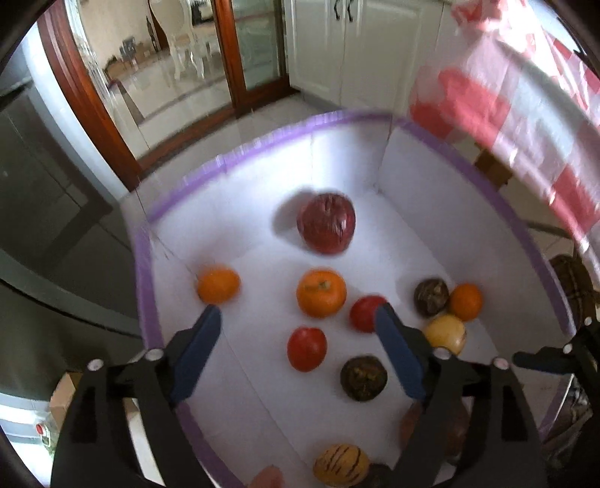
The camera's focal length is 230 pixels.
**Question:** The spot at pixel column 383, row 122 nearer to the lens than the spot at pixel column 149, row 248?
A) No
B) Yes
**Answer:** A

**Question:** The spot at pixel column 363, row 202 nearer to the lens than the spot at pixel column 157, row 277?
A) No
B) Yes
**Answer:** A

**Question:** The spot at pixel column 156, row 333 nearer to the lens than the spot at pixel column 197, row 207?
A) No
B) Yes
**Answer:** B

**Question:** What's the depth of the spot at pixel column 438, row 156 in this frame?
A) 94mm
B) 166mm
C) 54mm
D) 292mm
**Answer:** B

